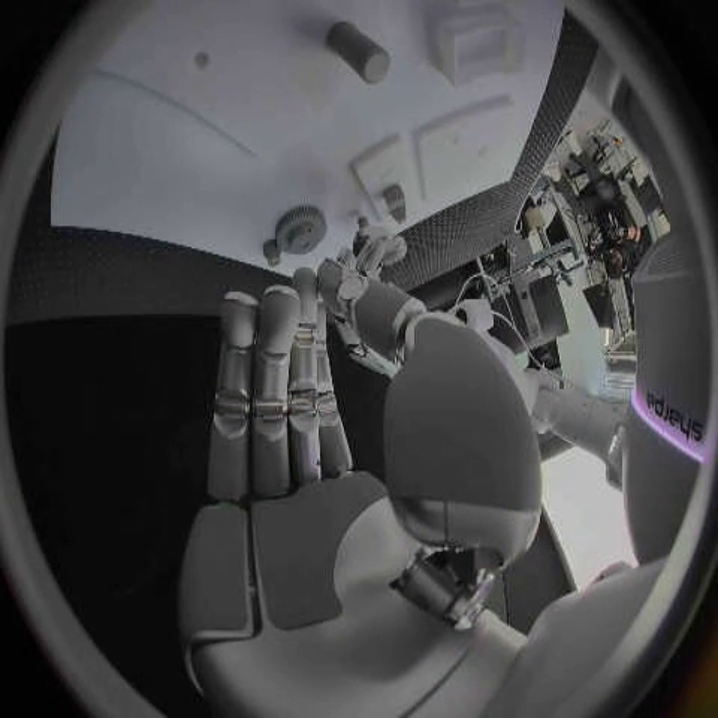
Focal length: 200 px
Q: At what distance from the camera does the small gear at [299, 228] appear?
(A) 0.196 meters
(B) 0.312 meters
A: A
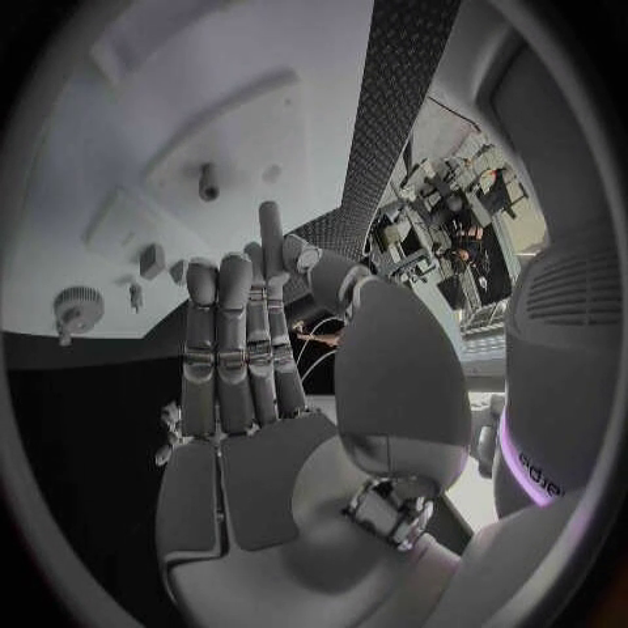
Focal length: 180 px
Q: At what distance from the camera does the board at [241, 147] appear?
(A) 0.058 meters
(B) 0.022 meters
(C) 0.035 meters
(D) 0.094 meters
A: D
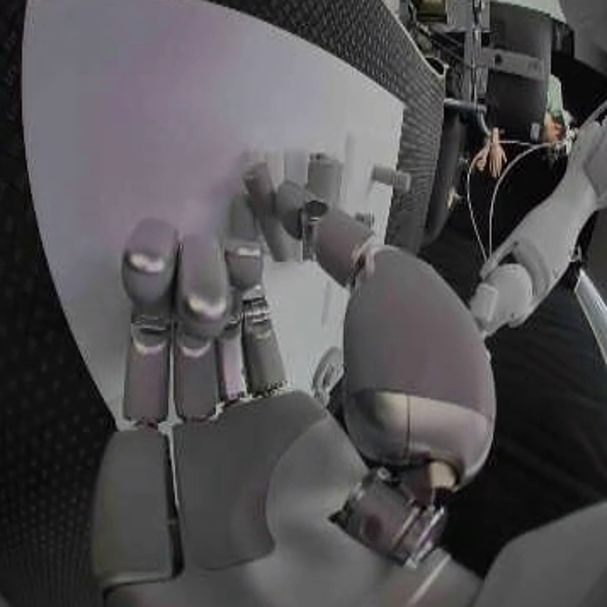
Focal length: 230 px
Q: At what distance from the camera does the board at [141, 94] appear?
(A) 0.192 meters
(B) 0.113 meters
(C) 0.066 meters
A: C
